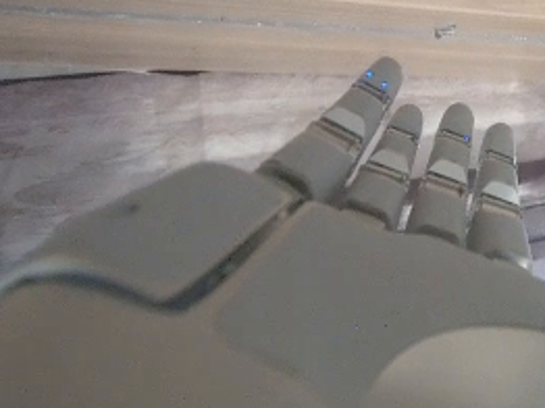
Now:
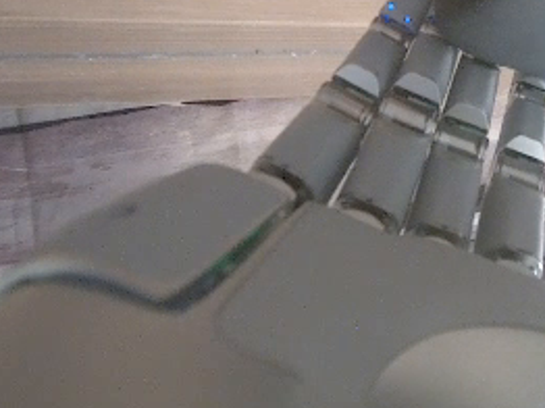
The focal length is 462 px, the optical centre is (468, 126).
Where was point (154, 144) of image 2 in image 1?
[116, 110]
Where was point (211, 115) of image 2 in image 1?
[176, 85]
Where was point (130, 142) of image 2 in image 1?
[90, 107]
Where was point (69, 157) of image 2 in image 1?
[26, 117]
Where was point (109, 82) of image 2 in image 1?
[70, 41]
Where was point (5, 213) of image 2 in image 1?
out of view
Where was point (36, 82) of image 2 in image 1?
out of view
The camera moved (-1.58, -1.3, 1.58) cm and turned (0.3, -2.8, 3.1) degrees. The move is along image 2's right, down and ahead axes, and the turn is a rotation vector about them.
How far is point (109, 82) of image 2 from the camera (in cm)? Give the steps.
Same point in image 1: (70, 41)
Lens distortion: small, but non-square pixels can throw off triangulation
Estimated depth ≈ 43.1 cm
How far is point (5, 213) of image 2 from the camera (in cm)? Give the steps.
Same point in image 1: out of view, so can't triangulate
Estimated depth ≈ 54.0 cm
